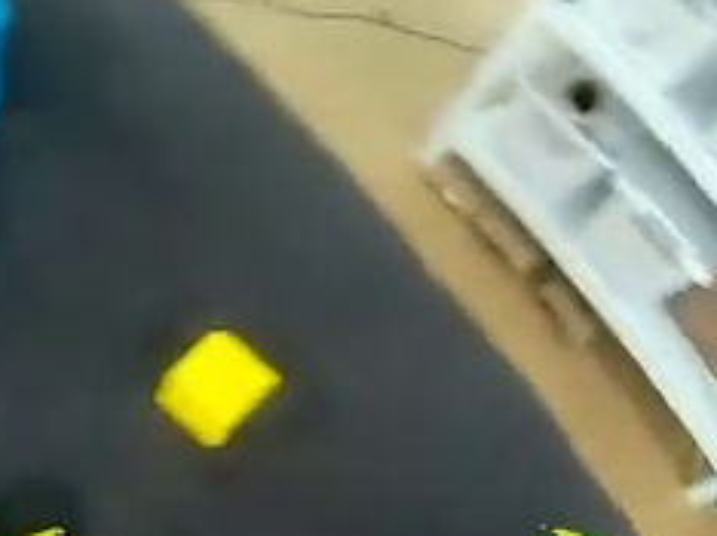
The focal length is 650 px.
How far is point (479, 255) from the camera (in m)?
1.50
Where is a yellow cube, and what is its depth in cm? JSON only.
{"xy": [222, 381], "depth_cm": 25.0}
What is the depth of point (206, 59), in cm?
38.4
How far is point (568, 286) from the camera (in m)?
1.50
